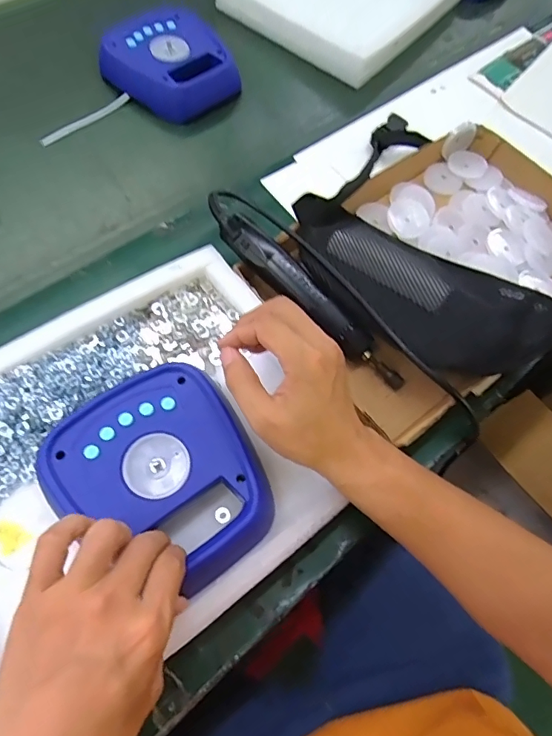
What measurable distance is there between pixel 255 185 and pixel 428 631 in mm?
564

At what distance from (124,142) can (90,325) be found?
29.4cm

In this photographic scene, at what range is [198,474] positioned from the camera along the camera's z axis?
0.376m

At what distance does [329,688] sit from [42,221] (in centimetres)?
62.8

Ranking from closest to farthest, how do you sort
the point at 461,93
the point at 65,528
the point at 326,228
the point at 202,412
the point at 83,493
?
the point at 65,528
the point at 83,493
the point at 202,412
the point at 326,228
the point at 461,93

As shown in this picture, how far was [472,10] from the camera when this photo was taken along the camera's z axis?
79.6 cm

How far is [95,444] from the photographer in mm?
374

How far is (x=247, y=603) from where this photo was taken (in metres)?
0.389

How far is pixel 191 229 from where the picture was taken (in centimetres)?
54.2

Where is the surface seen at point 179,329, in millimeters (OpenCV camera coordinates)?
(-97, -39, 465)

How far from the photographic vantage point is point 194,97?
626 millimetres

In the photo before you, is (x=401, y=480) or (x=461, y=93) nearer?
(x=401, y=480)

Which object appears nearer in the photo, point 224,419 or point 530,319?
point 224,419

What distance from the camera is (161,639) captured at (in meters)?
0.270

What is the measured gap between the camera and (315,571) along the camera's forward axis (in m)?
0.407

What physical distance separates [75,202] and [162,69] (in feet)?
0.732

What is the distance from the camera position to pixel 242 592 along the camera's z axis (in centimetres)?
36.5

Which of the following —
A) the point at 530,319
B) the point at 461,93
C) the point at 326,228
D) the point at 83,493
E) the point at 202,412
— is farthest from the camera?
the point at 461,93

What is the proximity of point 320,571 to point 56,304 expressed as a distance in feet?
1.232

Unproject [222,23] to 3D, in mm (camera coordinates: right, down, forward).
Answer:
(-84, -545, 733)

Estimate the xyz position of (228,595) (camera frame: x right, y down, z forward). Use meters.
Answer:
(-0.037, 0.178, 0.362)

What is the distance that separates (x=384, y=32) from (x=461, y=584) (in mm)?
871

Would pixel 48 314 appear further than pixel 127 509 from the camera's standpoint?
Yes
